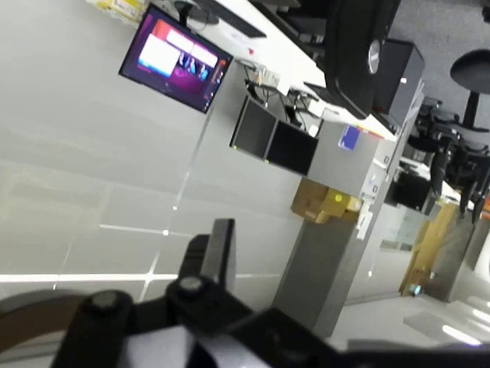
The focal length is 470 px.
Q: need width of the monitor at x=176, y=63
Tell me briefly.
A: My estimate is 0.35 meters.
